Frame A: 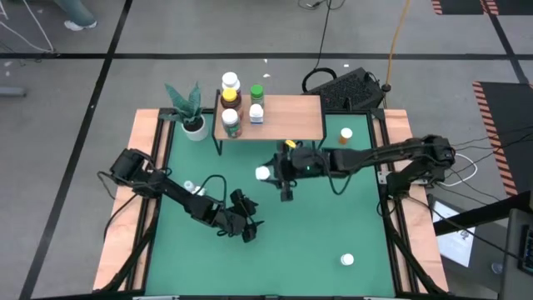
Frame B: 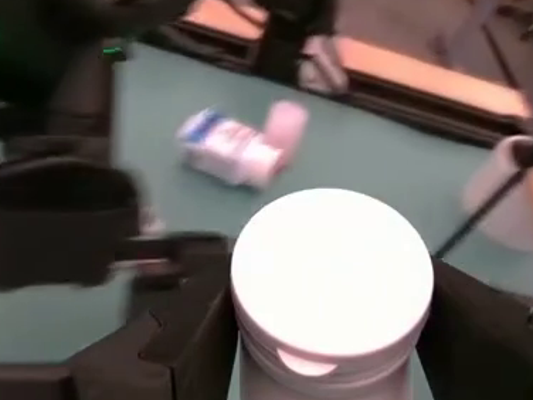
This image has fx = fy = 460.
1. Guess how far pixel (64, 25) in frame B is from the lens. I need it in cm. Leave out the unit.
18.1
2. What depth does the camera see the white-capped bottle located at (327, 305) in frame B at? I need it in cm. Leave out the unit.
7.8
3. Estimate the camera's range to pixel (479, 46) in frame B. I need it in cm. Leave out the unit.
270.1
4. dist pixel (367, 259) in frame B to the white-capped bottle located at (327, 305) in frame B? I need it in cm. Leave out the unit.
1.3
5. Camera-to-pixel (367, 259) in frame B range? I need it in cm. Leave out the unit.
8.5
